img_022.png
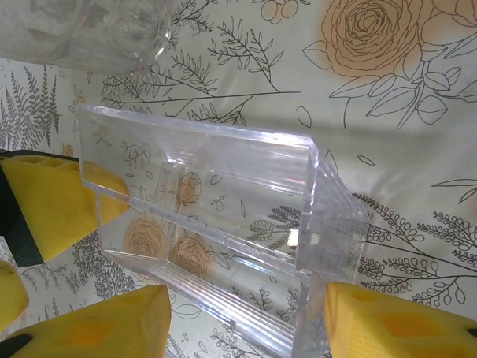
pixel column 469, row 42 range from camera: 0.100 m
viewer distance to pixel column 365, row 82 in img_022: 0.119 m
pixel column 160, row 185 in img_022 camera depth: 0.172 m
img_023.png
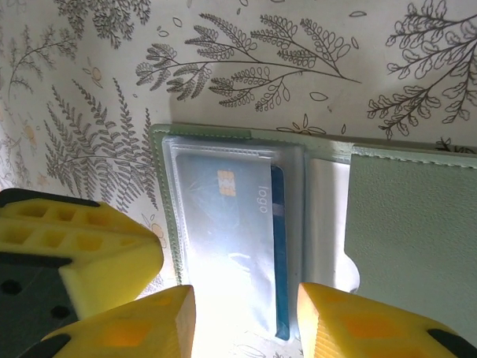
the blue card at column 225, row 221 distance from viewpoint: 0.138 m
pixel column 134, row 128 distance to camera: 0.175 m
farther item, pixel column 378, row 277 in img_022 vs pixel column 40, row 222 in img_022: Pixel column 40, row 222 in img_022
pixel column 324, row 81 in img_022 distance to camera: 0.128 m
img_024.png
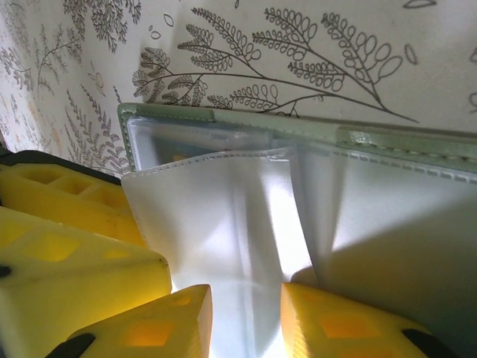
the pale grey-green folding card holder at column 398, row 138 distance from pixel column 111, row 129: 0.146 m
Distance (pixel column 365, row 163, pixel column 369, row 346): 0.036 m
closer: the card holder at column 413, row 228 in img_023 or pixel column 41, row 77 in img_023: The card holder at column 413, row 228 in img_023
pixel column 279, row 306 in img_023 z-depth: 0.140 m
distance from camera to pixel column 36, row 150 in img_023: 0.264 m
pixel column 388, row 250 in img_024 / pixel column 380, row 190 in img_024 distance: 0.014 m
